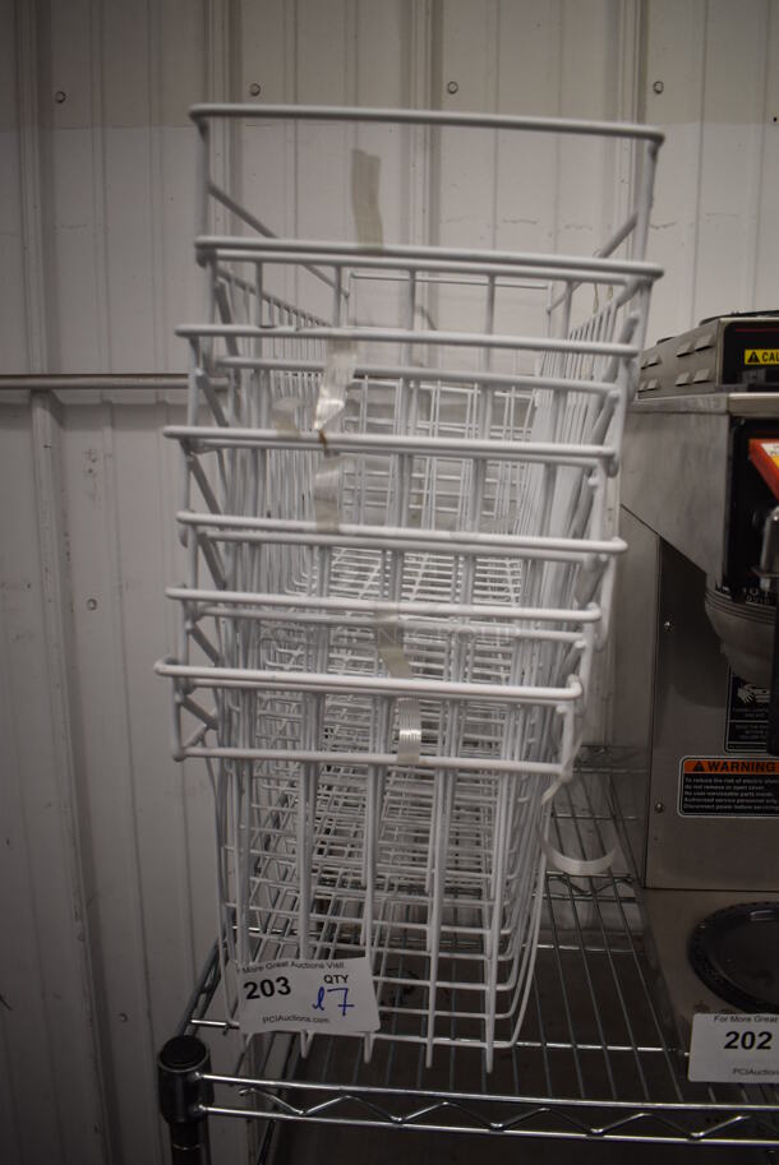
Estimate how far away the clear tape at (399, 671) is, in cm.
54.1
